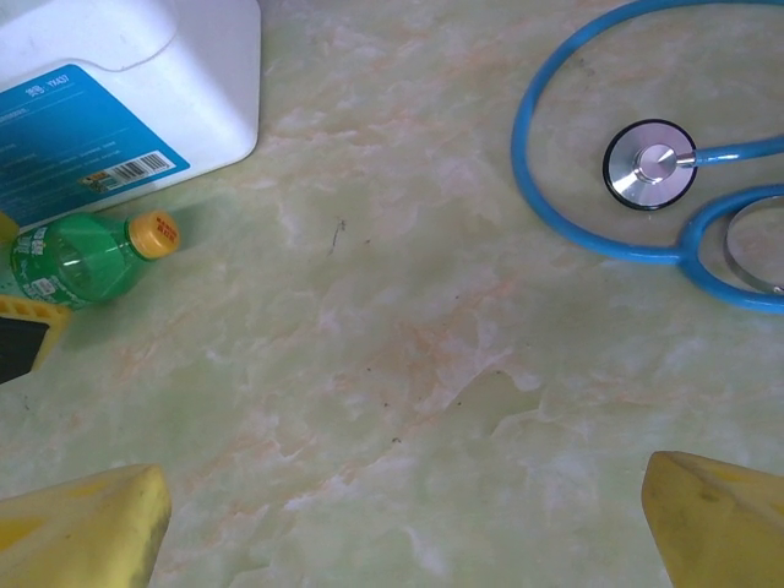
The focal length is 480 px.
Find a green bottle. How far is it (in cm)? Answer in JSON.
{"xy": [77, 262], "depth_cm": 30.5}
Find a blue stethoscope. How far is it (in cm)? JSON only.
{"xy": [652, 159], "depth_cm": 23.7}
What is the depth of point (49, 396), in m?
0.329
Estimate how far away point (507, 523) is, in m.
0.213
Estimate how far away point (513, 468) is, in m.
0.221
